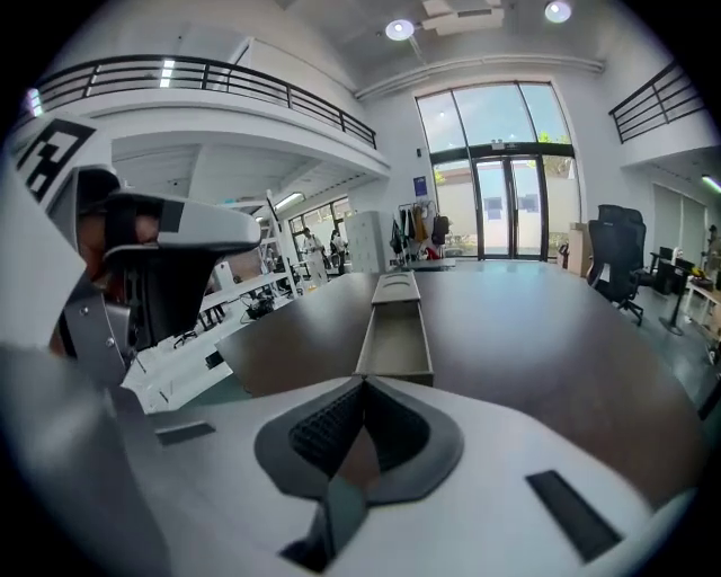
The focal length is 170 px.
For this photo, is pixel [331, 141] or pixel [393, 316] closer to the camera? Reply in plain English.
Should be pixel [393, 316].
Where in the image can you see any box? Don't guess: give "null" if it isn't shown.
[397, 287]
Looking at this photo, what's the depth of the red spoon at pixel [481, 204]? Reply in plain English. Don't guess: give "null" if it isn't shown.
null
